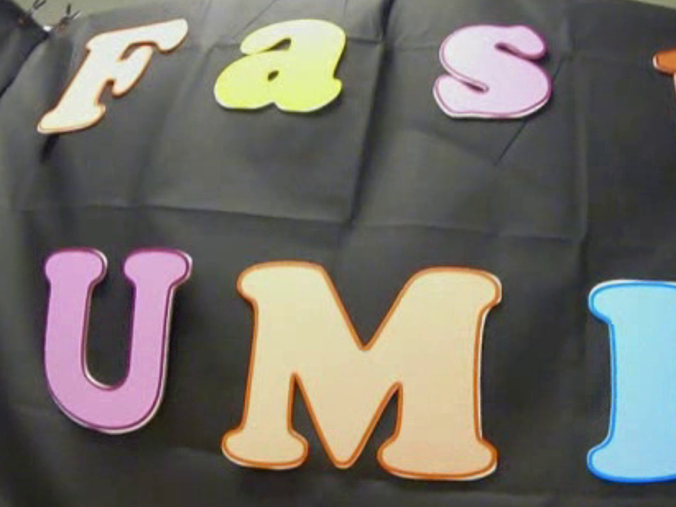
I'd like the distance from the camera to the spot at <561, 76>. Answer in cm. 87.7 cm.
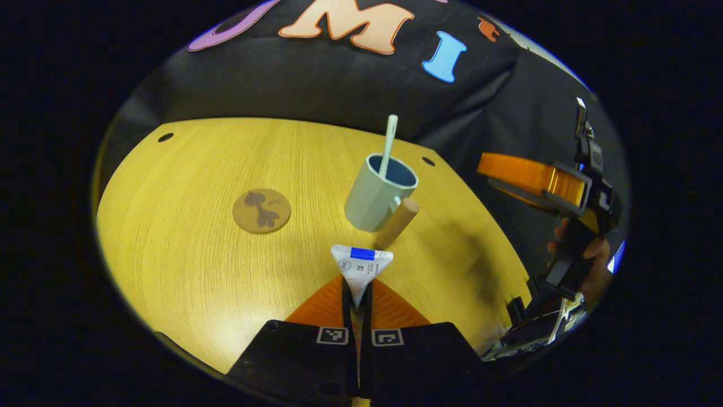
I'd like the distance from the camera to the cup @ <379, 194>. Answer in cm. 20.9 cm.
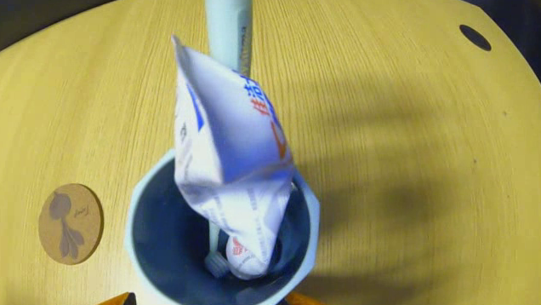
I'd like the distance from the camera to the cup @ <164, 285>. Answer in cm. 8.9 cm.
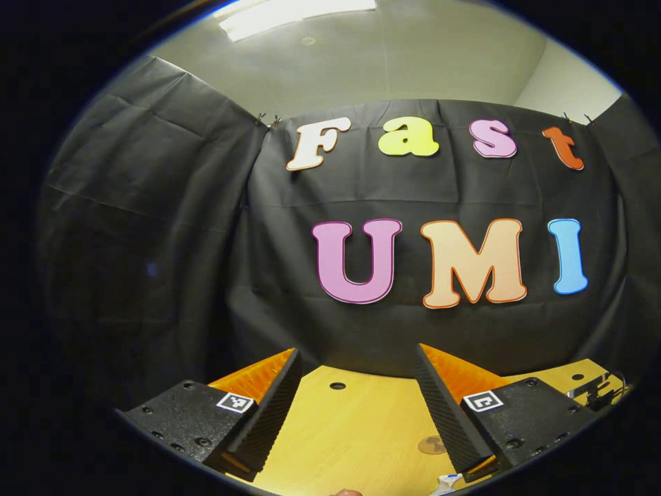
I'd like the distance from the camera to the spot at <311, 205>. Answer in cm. 80.4 cm.
